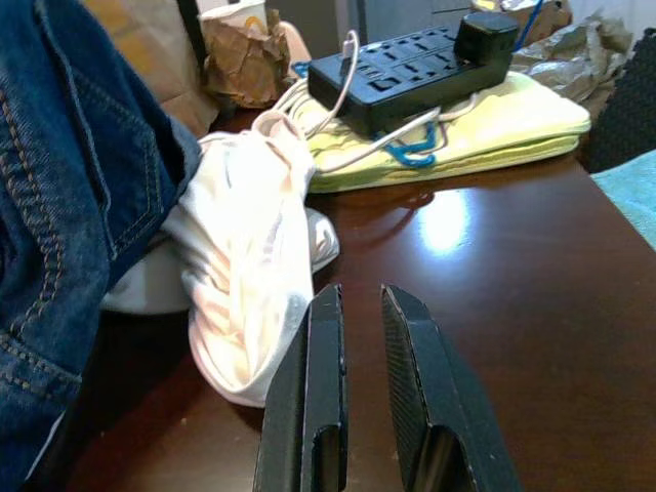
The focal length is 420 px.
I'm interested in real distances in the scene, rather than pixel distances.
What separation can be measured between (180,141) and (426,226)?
0.17 meters

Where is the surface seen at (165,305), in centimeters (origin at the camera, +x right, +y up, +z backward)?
(-9.2, -3.6, -23.1)

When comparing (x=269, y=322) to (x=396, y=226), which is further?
(x=396, y=226)

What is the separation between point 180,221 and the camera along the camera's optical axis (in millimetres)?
242

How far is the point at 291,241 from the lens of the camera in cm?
22.2

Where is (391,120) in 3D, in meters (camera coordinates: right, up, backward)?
(0.051, 0.101, -0.337)

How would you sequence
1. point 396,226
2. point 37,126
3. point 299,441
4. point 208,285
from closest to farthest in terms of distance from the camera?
point 299,441
point 37,126
point 208,285
point 396,226

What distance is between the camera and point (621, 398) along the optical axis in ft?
0.55

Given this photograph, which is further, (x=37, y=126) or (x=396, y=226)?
(x=396, y=226)

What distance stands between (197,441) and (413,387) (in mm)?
142

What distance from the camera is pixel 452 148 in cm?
31.7

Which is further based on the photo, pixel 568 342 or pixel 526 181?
pixel 526 181

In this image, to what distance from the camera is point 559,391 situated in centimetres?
17.2

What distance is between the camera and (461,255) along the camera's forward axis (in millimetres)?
247

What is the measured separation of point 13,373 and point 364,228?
201mm

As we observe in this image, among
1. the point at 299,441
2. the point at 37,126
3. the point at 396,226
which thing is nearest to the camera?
the point at 299,441

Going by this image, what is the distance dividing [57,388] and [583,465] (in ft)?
0.66

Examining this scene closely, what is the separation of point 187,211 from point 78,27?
10.5 centimetres

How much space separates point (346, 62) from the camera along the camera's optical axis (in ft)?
1.15

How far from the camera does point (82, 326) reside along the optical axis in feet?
0.56

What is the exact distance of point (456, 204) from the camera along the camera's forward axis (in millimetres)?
287

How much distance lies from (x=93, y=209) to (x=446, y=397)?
6.75 inches

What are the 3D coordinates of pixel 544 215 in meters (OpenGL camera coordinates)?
(0.141, 0.018, -0.266)
